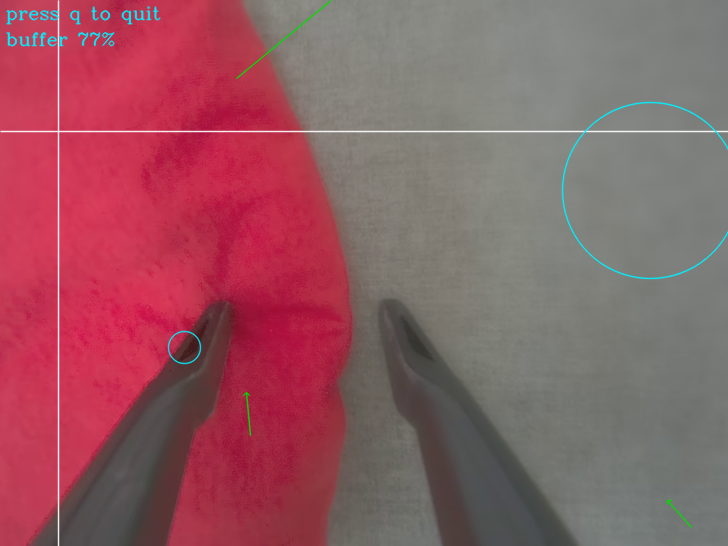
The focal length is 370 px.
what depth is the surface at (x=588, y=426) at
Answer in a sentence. The depth of the surface at (x=588, y=426) is 10.1 centimetres.
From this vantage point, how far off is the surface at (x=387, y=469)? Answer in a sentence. The camera's distance to the surface at (x=387, y=469) comes out to 10.8 centimetres.
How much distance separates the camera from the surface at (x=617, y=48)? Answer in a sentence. From where the picture was taken, the surface at (x=617, y=48) is about 10.1 centimetres away.
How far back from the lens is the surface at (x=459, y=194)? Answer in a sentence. The camera's distance to the surface at (x=459, y=194) comes out to 10.4 centimetres.
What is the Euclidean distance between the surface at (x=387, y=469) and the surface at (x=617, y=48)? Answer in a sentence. The distance from the surface at (x=387, y=469) to the surface at (x=617, y=48) is 12.8 centimetres.
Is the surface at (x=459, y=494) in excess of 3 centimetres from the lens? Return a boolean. true
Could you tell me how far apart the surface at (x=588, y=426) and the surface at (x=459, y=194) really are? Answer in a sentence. distance from the surface at (x=588, y=426) to the surface at (x=459, y=194) is roughly 7.1 centimetres
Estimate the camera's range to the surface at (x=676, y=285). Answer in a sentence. The range from the camera to the surface at (x=676, y=285) is 9.8 centimetres.
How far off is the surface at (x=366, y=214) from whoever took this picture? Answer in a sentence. The z-distance from the camera to the surface at (x=366, y=214) is 10.7 centimetres.
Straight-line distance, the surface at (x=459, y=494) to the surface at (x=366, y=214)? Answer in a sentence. Measured in 3D, the distance from the surface at (x=459, y=494) to the surface at (x=366, y=214) is 7.2 centimetres.
